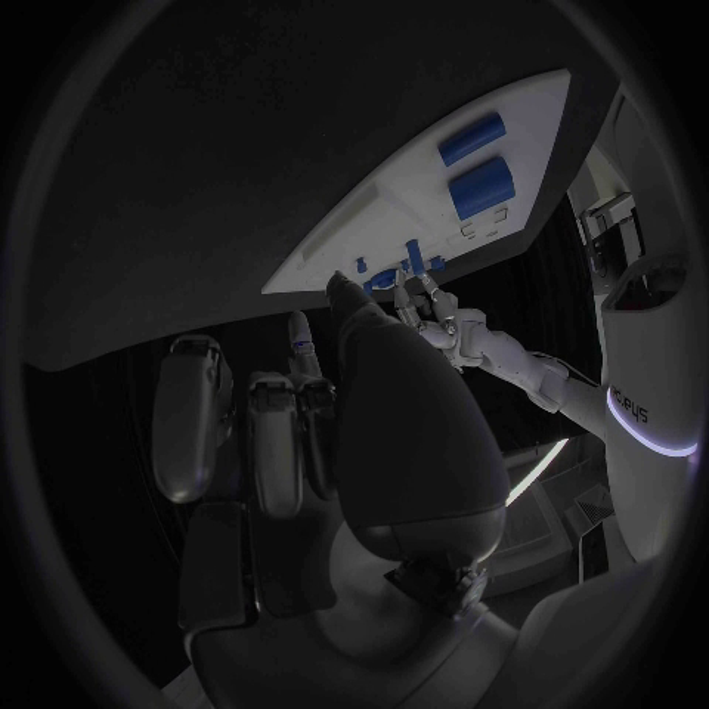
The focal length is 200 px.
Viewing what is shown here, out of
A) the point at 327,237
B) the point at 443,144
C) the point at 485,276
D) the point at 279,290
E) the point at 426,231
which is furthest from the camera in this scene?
the point at 485,276

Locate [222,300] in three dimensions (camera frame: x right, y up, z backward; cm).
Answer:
(-17.8, 6.0, -24.5)

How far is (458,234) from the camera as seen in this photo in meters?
0.269

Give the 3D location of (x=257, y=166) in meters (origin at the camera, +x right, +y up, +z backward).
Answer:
(-0.054, 0.089, -0.091)

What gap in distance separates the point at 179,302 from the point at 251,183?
17.5 centimetres

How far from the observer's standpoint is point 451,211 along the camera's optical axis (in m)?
0.201

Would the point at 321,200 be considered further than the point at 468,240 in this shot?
No

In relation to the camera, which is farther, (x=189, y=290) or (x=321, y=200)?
(x=189, y=290)

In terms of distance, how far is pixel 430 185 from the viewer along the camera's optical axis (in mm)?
146

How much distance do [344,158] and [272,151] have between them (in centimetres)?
4.8

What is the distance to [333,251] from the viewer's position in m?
0.196

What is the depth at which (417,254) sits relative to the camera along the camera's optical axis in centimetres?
23.2

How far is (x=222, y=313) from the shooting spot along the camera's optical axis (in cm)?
28.7

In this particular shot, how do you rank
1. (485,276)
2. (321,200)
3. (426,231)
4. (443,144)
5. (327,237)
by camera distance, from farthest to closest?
(485,276) > (426,231) > (327,237) > (321,200) > (443,144)

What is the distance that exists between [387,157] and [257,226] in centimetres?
11.1

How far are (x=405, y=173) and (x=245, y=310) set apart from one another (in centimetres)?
30.3

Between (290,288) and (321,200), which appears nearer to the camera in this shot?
(321,200)

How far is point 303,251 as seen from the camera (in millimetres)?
195

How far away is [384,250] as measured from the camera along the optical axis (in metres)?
0.238

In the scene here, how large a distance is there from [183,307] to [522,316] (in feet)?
5.293

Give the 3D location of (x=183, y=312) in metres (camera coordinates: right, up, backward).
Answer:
(-0.226, 0.045, -0.217)

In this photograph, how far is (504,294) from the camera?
1.060m

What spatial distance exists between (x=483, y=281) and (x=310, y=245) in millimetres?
1284
